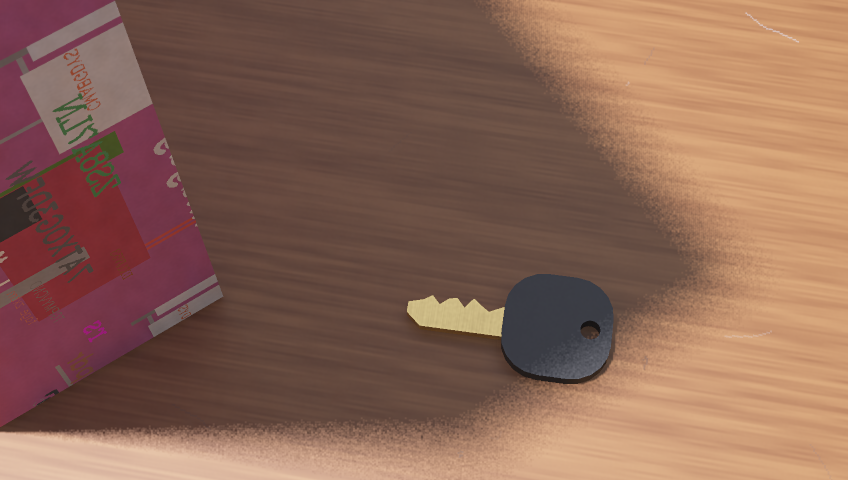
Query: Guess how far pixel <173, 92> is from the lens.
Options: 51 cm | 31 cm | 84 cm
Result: 31 cm
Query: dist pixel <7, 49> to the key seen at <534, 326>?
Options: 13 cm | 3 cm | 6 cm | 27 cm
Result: 13 cm
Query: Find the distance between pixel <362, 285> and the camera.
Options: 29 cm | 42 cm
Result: 29 cm
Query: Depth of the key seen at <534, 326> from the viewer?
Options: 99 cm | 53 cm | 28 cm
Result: 28 cm
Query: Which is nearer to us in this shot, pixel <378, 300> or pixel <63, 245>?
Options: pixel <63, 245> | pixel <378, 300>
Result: pixel <63, 245>
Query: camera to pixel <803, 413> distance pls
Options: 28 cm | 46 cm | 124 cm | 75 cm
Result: 28 cm
